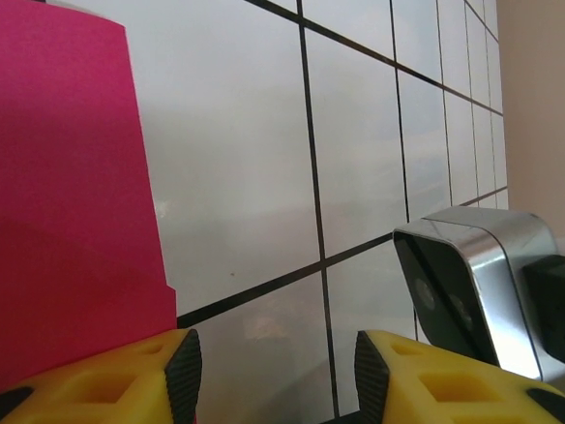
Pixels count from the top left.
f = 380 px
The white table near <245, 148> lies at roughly 0.126 metres from the camera.
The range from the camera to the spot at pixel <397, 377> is 0.069 metres.
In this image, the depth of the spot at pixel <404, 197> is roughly 0.237 metres.
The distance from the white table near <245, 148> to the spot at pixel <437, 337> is 0.084 metres.
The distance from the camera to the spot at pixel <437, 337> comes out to 0.118 metres.
